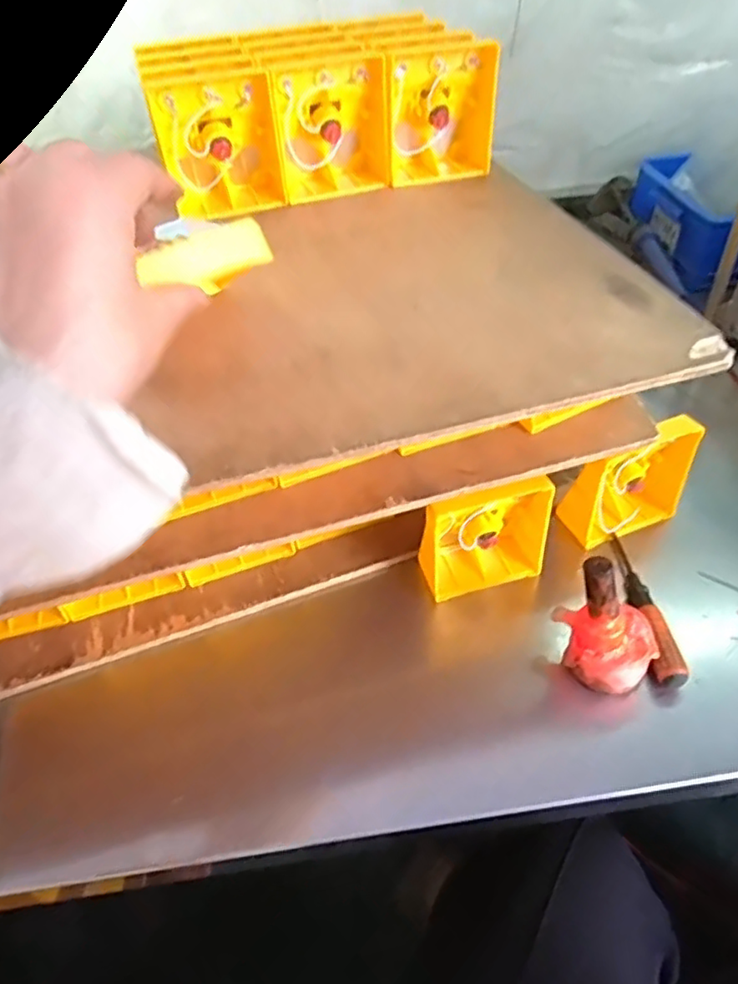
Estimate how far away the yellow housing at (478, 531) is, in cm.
43.5
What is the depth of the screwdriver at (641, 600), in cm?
42.2
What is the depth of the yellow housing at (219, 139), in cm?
47.8
